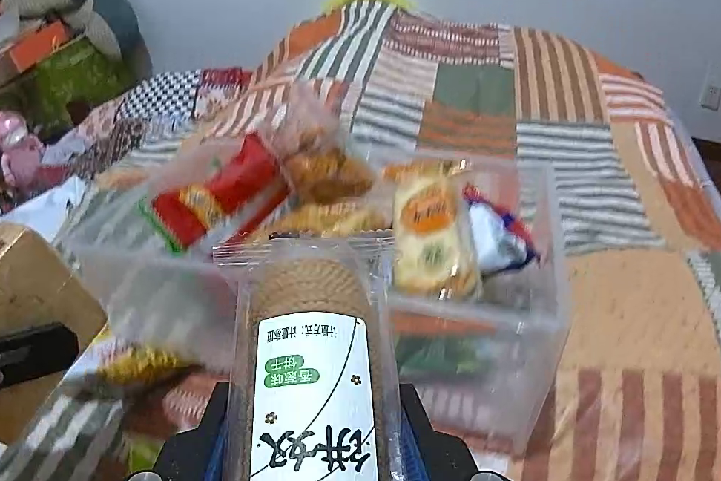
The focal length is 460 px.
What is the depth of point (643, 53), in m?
1.08
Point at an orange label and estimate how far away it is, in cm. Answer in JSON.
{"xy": [429, 211], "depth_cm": 22.3}
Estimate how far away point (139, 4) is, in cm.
144.8
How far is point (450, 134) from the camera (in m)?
0.50
